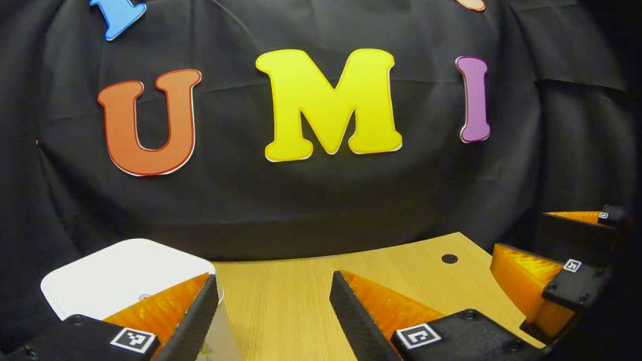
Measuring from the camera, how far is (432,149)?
2.010ft

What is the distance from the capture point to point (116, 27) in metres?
0.388

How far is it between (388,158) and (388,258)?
1.059ft

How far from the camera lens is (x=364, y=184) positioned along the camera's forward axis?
605 mm

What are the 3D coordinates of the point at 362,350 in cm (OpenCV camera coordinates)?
(2.2, 8.2, 8.4)

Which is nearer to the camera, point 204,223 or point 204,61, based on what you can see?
point 204,61

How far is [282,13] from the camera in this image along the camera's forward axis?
0.481 meters

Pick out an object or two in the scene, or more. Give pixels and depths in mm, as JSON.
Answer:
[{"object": "pale wood-grain worktop", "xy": [287, 348], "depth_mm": 384}]

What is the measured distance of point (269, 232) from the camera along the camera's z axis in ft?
1.971

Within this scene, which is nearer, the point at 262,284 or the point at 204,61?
the point at 204,61

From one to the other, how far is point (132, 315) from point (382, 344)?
104 mm

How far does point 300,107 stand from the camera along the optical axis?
0.535m

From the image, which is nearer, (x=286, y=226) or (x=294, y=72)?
(x=294, y=72)

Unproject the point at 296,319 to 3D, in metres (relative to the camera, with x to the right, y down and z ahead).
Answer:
(-0.038, 0.344, 0.467)

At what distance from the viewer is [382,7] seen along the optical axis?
0.531 metres

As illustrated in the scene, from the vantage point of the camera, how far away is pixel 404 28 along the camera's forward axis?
0.555 meters

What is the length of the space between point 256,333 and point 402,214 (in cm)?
48.8

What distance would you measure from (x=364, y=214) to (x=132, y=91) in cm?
68.9
